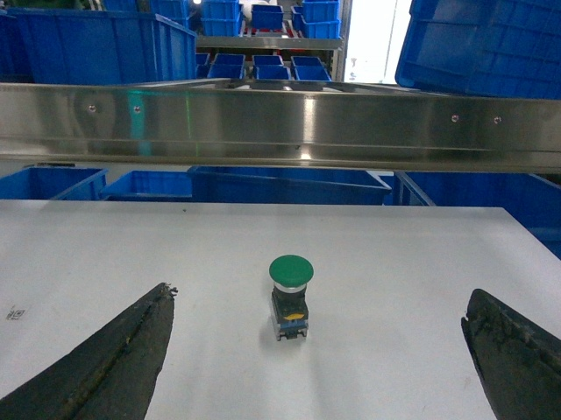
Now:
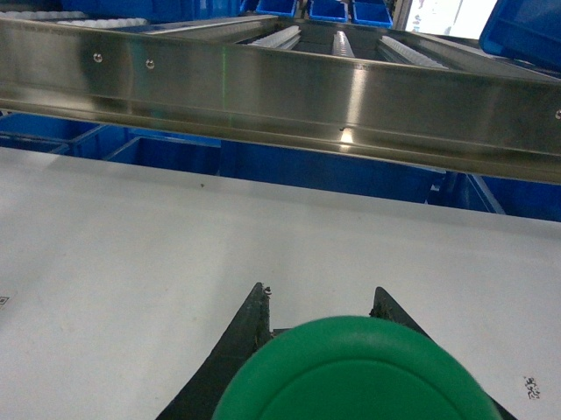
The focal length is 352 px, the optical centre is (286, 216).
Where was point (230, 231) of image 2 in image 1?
[214, 240]
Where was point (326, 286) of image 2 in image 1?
hidden
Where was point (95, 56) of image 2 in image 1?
[89, 107]
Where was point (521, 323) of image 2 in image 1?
[459, 278]
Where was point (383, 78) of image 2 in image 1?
[322, 103]
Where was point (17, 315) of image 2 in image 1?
[36, 321]
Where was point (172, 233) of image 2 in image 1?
[163, 247]
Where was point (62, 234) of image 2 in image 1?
[64, 259]
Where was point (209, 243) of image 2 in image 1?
[198, 251]
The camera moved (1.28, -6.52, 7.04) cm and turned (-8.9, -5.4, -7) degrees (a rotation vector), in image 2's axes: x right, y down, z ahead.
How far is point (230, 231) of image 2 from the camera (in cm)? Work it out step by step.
Match in image 1: (214, 240)
Lens distortion: small
Without the rotation = (214, 240) rotated by (8.9, 5.4, 7) degrees = (249, 178)
Parallax in y = 178 − 231 = -53 px
Pixels from centre = 178 − 216 = -38 px
Depth = (focal length × move down − pixels from centre × move ahead) ÷ parallax = (352 × (-6.52) − (-38) × 7.04) ÷ (-53) = (-2295.04 − (-267.52)) ÷ (-53) = -2027.52 ÷ (-53) = 38.3 cm
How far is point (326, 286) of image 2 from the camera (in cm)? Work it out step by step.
Match in image 1: hidden, so can't triangulate
Depth by eye ≈ 34.5 cm
